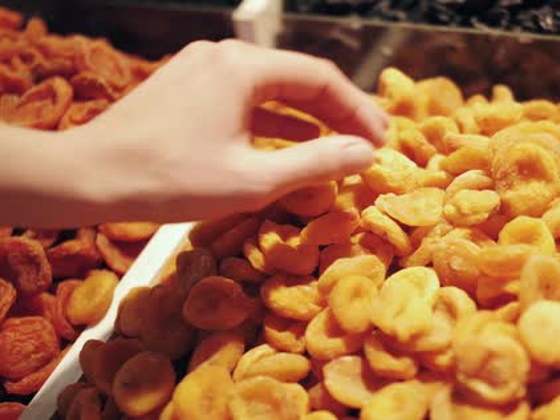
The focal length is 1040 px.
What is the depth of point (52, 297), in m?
0.590
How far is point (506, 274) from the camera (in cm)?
47.8
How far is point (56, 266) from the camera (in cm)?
60.2
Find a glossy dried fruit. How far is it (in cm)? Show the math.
Location: (216, 305)
Edge pixels: (182, 307), (250, 303)
Span in the image = √((250 - 182)² + (307 - 303)²) = 68 px
True span ≈ 3.3 cm
Distance from the camera = focal length · true span / span in the image = 1040 · 3.3 / 68 = 50.5 cm
